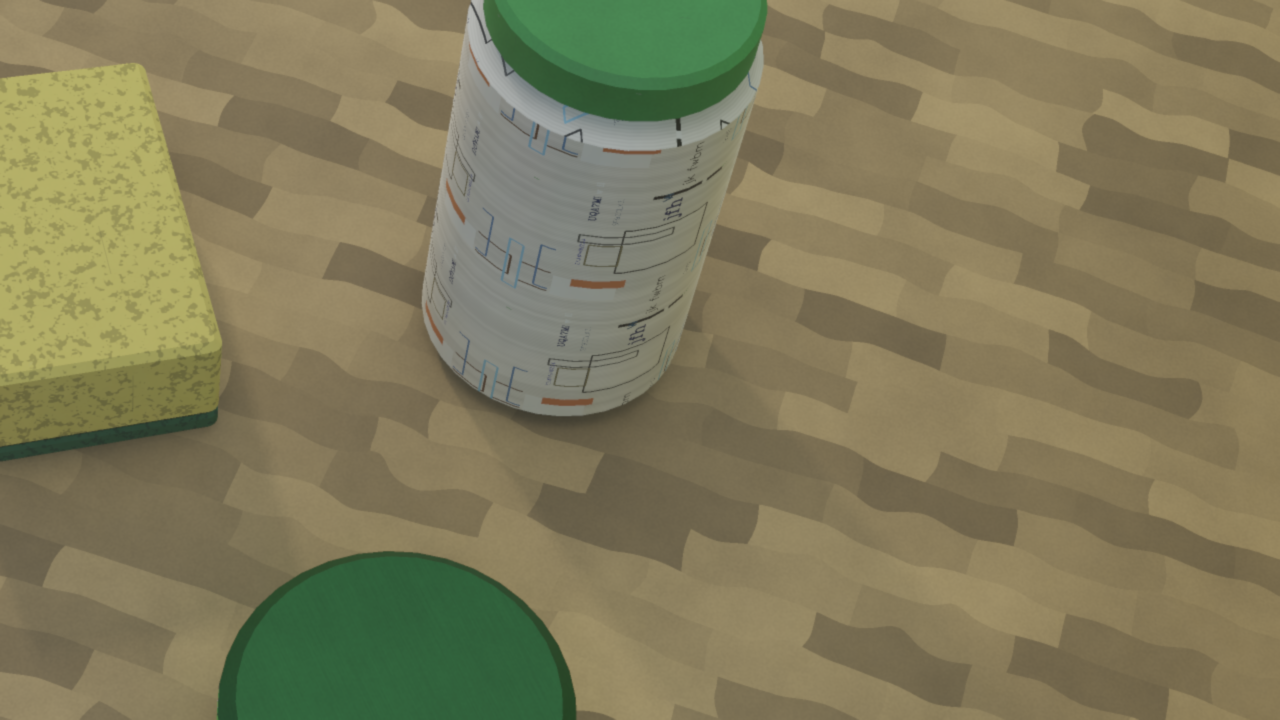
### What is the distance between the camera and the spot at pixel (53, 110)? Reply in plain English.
The camera's distance to the spot at pixel (53, 110) comes out to 64.5 centimetres.

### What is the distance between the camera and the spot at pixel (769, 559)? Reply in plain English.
The camera's distance to the spot at pixel (769, 559) comes out to 64.3 centimetres.

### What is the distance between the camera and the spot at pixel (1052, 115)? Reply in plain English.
The camera's distance to the spot at pixel (1052, 115) comes out to 76.3 centimetres.

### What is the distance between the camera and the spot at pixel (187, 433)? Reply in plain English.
The camera's distance to the spot at pixel (187, 433) comes out to 63.5 centimetres.

